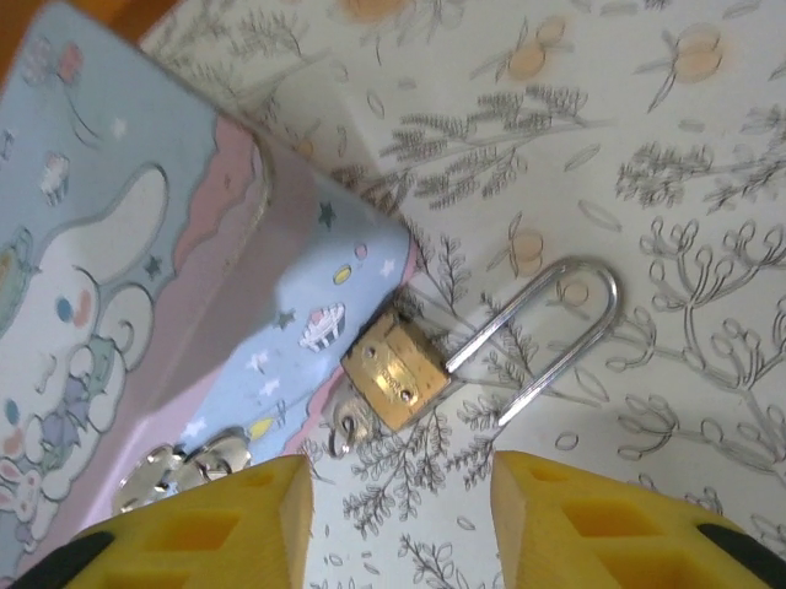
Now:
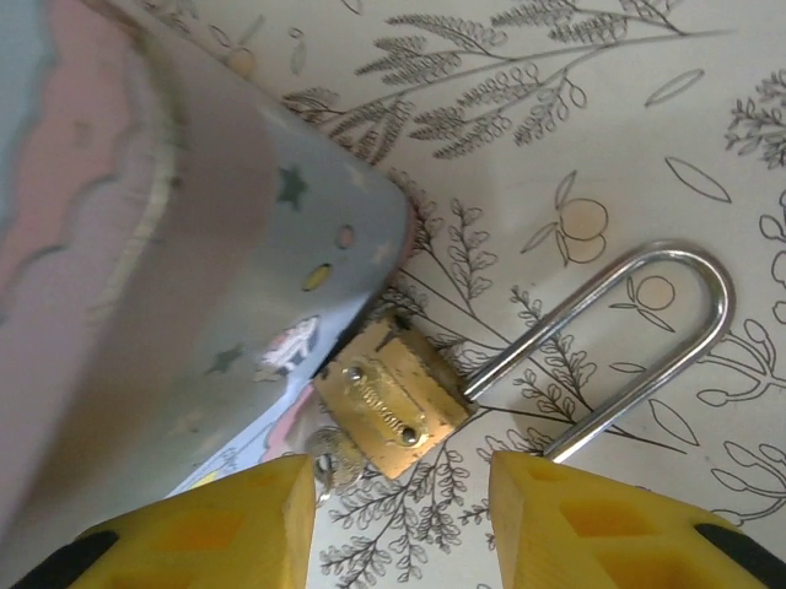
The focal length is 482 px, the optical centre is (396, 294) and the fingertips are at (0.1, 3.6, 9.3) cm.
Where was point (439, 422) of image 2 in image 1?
[426, 385]
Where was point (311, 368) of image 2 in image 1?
[340, 350]
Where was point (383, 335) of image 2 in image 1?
[390, 325]
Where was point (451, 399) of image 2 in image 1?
[435, 370]
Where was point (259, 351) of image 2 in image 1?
[305, 321]
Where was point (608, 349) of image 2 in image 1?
[546, 334]
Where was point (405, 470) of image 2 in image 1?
[404, 424]
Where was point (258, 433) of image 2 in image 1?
[302, 396]
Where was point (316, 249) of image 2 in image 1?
[341, 256]
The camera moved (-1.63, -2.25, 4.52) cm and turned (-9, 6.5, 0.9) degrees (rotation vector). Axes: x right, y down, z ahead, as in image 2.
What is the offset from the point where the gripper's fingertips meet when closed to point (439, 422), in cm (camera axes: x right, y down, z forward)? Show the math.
Match in image 1: (426, 385)
Lens distortion: small
Corrected for the turn = (426, 385) rotated by (9, -6.5, -0.9) degrees = (372, 308)
Parallax in y = 308 - 422 = -114 px
Pixels from centre = 308 - 294 = 14 px
Depth = (focal length * move down - pixels from centre * move ahead) / parallax = (482 * (-2.25) - 14 * 4.52) / (-114) = (-1084.5 - 63.28) / (-114) = -1147.78 / (-114) = 10.1 cm
Right of the camera = (x - centre x) * depth / focal length = (439 - 396) * 10.1 / 482 = 0.9 cm
Down from the camera = (y - centre y) * depth / focal length = (422 - 294) * 10.1 / 482 = 2.7 cm
Offset = (right, down, depth) - fingertips = (0.9, 2.7, 10.1) - (0.1, 3.6, 9.3) = (0.8, -0.9, 0.8) cm
Between the fingers? maybe
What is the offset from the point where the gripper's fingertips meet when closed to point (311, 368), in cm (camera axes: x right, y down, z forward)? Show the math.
Match in image 1: (340, 350)
Lens distortion: small
Corrected for the turn = (340, 350) rotated by (9, -6.5, -0.9) degrees = (284, 276)
Parallax in y = 276 - 368 = -92 px
Pixels from centre = 276 - 294 = -18 px
Depth = (focal length * move down - pixels from centre * move ahead) / parallax = (482 * (-2.25) - (-18) * 4.52) / (-92) = (-1084.5 - (-81.36)) / (-92) = -1003.14 / (-92) = 10.9 cm
Right of the camera = (x - centre x) * depth / focal length = (311 - 396) * 10.9 / 482 = -1.9 cm
Down from the camera = (y - centre y) * depth / focal length = (368 - 294) * 10.9 / 482 = 1.7 cm
Offset = (right, down, depth) - fingertips = (-1.9, 1.7, 10.9) - (0.1, 3.6, 9.3) = (-2.0, -1.9, 1.6) cm
Between the fingers? no
